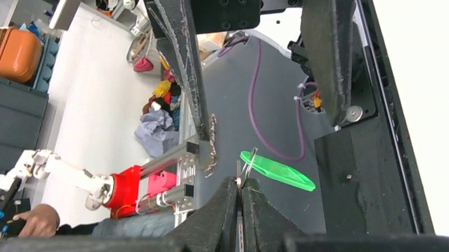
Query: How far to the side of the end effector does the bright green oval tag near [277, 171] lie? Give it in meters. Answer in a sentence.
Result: The lateral shift required before the jaws line up with the bright green oval tag near [277, 171] is 0.018 m right.
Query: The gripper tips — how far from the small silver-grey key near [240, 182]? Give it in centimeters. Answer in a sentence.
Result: The distance separating the small silver-grey key near [240, 182] from the fingertips is 1.1 cm.
